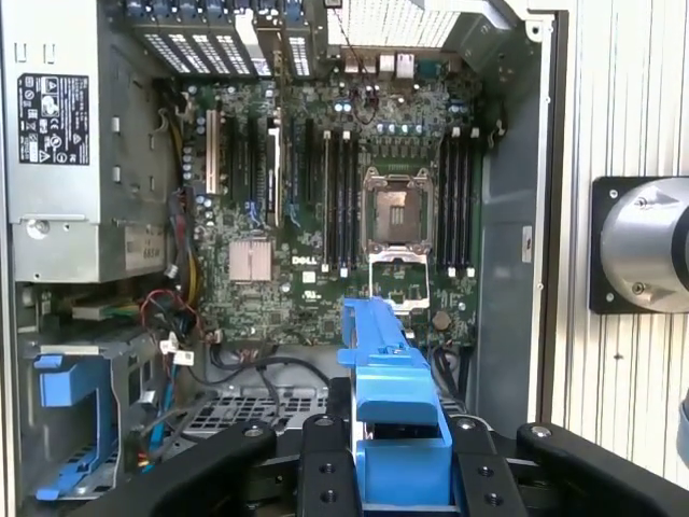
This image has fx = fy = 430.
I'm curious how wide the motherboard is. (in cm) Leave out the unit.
30.8
